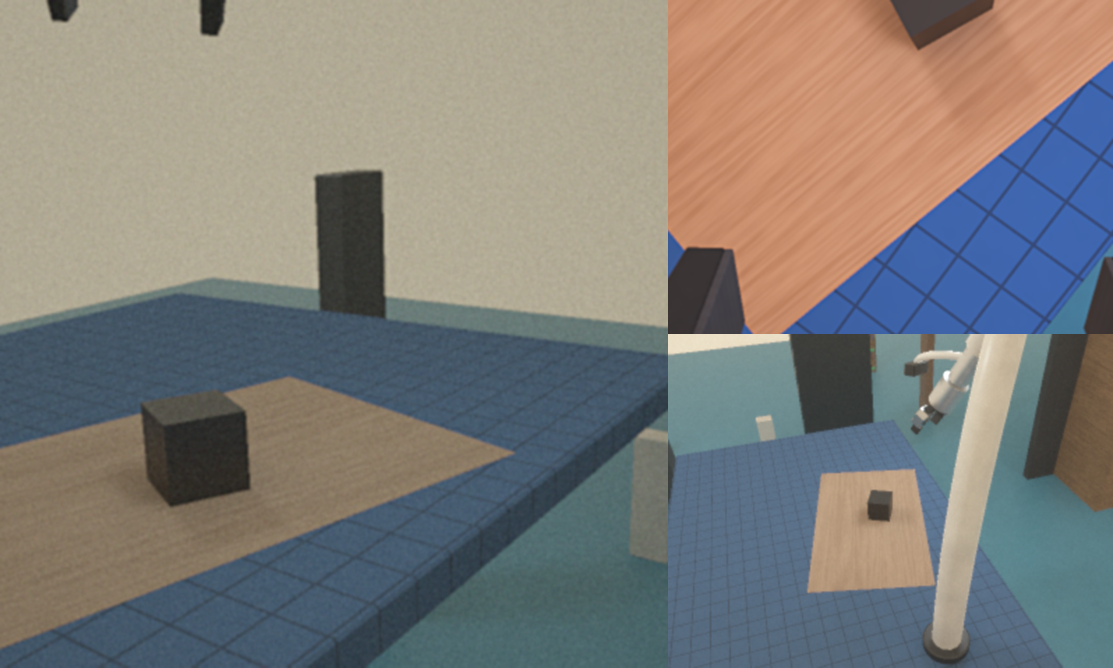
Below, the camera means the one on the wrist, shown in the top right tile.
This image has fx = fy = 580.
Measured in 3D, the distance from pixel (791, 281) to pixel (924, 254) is 98 mm.
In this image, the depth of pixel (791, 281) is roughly 413 mm.
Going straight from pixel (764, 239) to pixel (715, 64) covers 128 mm.
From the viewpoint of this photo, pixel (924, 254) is 400 mm away.
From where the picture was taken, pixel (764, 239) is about 414 mm away.
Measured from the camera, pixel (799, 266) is 412 mm away.
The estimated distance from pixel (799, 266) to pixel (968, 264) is 119 mm.
